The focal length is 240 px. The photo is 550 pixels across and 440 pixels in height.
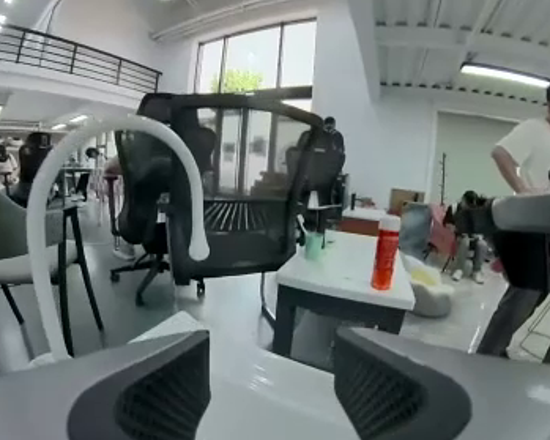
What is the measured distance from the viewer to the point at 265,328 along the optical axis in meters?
1.15

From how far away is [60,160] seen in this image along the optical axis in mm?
150

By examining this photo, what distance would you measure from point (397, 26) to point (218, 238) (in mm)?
3008

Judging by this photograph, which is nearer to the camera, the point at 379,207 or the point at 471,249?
the point at 471,249

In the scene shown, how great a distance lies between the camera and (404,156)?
4074 mm

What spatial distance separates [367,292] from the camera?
623 millimetres

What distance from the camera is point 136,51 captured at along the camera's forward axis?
4819mm

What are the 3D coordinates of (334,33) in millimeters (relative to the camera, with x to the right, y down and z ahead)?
(1225, -3847, 4063)

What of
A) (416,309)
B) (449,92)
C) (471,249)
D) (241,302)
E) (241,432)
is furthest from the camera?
(449,92)

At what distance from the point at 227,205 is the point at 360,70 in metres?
4.72

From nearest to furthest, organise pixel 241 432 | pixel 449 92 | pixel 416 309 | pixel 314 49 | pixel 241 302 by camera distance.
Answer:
1. pixel 241 432
2. pixel 241 302
3. pixel 416 309
4. pixel 449 92
5. pixel 314 49

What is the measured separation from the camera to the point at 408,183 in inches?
161.88

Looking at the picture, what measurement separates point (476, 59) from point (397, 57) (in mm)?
1102

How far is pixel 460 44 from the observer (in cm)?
182.9

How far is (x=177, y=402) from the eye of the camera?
68 millimetres

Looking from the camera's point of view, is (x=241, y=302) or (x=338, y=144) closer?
(x=241, y=302)

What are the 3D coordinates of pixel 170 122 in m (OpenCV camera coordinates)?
(-0.290, -0.271, 0.602)

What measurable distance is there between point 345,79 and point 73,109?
586.8 cm

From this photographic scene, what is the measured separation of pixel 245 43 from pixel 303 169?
605.4cm

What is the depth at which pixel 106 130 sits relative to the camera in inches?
6.98

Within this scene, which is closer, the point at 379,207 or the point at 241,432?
the point at 241,432

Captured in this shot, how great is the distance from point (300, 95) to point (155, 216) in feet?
15.18

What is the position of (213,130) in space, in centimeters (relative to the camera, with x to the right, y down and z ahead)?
(-17.5, -25.5, 63.8)
